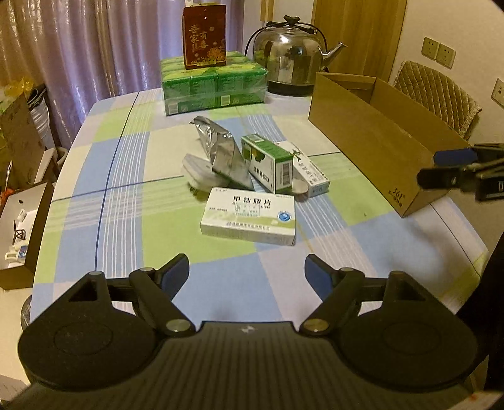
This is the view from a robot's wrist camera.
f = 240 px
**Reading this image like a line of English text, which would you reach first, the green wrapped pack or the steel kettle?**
the green wrapped pack

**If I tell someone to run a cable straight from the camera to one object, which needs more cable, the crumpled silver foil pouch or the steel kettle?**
the steel kettle

